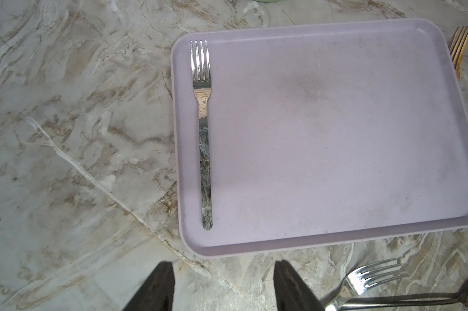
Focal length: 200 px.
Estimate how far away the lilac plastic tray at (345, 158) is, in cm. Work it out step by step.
Actual size ≈ 27.3 cm
Edges: (319, 24), (337, 243)
Size in pixels = √((337 - 319)² + (243 - 24)²) = 220 px
Distance = focal length · actual size / size in pixels = 200 · 27.3 / 220 = 24.8 cm
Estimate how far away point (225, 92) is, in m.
0.26
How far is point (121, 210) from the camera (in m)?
0.23
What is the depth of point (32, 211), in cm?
23.1
